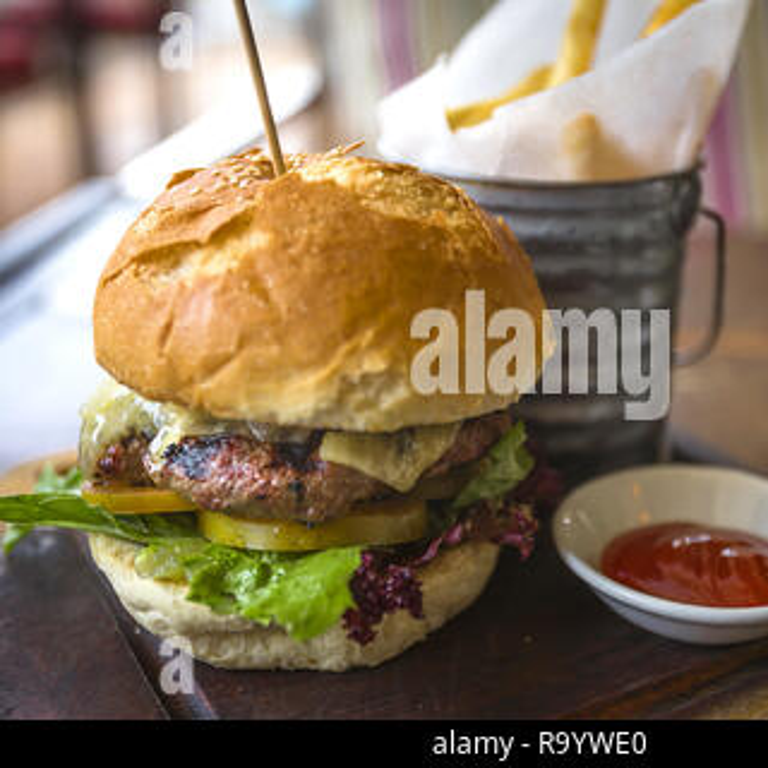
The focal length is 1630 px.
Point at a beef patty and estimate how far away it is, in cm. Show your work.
Pixel: (272, 474)
Endpoints: (94, 478), (507, 426)
Apparent size = sqrt((507 - 94)^2 + (478 - 426)^2) = 416 px
True size ≈ 10.0 cm
Depth = focal length * true size / apparent size = 1630 * 10.0 / 416 = 39.2 cm
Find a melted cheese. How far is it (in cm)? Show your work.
Pixel: (181, 423)
Endpoints: (85, 418), (445, 452)
Apparent size = sqrt((445 - 85)^2 + (452 - 418)^2) = 362 px
True size ≈ 8.8 cm
Depth = focal length * true size / apparent size = 1630 * 8.8 / 362 = 39.6 cm
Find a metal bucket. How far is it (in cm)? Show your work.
Pixel: (603, 274)
Endpoints: (603, 183), (603, 469)
Apparent size = 469 - 183 = 286 px
True size ≈ 8.1 cm
Depth = focal length * true size / apparent size = 1630 * 8.1 / 286 = 46.2 cm
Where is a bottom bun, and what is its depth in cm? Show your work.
Pixel: (272, 642)
Endpoints: (133, 618), (483, 589)
Apparent size = sqrt((483 - 133)^2 + (618 - 589)^2) = 351 px
True size ≈ 8.5 cm
Depth = focal length * true size / apparent size = 1630 * 8.5 / 351 = 39.5 cm
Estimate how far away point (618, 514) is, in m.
0.450
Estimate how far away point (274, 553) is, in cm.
39.6
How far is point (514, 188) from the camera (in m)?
0.445
